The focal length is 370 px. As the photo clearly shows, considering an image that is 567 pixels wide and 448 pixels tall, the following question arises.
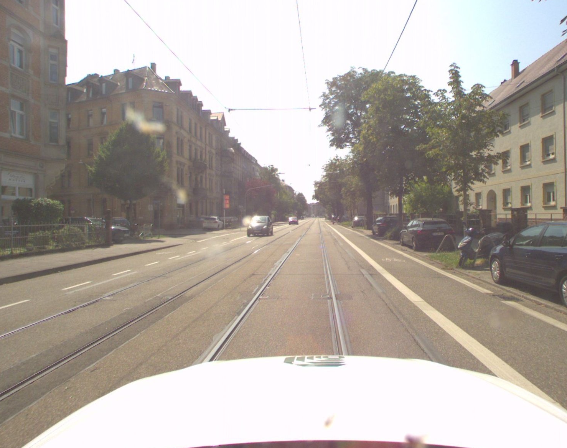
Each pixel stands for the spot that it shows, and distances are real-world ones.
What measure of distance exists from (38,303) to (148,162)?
22283 mm

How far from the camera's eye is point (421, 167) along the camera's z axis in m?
21.8

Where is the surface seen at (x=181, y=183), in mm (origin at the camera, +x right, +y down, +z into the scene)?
(-12341, -4971, 46453)

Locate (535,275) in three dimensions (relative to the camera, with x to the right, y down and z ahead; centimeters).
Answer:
(486, 98, 687)

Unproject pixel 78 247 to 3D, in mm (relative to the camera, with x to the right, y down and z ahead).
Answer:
(-9118, 1051, 17445)

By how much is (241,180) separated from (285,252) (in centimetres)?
6260

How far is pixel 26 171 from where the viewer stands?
22405 mm

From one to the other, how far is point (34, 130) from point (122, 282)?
18552mm

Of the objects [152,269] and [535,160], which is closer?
[152,269]

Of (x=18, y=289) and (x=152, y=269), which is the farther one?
(x=152, y=269)

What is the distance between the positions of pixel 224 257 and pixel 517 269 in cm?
1000

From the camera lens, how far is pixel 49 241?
644 inches

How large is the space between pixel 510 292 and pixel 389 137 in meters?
16.3

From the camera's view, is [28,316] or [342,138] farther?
[342,138]

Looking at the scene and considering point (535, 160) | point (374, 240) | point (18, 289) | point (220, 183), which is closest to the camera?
point (18, 289)

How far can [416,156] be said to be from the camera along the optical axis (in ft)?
68.9

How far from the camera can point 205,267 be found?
11722 mm

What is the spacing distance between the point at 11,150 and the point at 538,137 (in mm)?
32451

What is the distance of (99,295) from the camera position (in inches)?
312

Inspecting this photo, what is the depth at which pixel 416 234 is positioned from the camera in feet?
52.8

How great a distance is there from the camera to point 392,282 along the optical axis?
8.46 metres

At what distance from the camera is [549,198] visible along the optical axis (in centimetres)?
2359

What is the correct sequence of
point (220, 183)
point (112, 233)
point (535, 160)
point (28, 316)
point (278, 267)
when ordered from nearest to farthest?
point (28, 316) < point (278, 267) < point (112, 233) < point (535, 160) < point (220, 183)
